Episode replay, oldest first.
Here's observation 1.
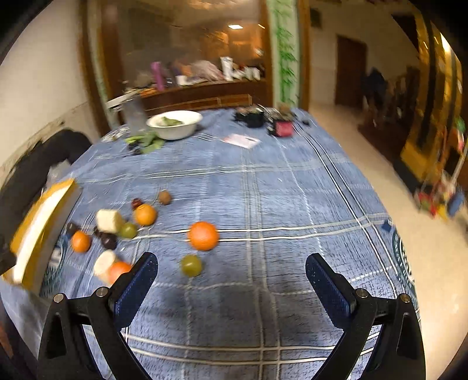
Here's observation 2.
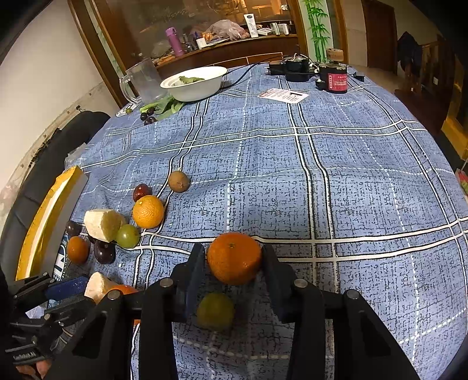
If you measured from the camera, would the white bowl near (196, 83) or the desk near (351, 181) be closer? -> The desk
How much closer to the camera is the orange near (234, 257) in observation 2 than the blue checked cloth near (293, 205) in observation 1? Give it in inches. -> 5.8 inches
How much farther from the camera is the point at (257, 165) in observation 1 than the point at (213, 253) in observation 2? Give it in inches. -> 9.0 inches
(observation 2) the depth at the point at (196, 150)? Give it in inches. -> 8.9 inches
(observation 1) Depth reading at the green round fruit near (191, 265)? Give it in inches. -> 6.9 inches
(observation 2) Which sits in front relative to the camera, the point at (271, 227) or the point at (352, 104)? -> The point at (271, 227)
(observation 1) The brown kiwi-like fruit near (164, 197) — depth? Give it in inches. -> 10.4 inches
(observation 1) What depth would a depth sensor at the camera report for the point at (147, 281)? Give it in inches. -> 3.4 inches
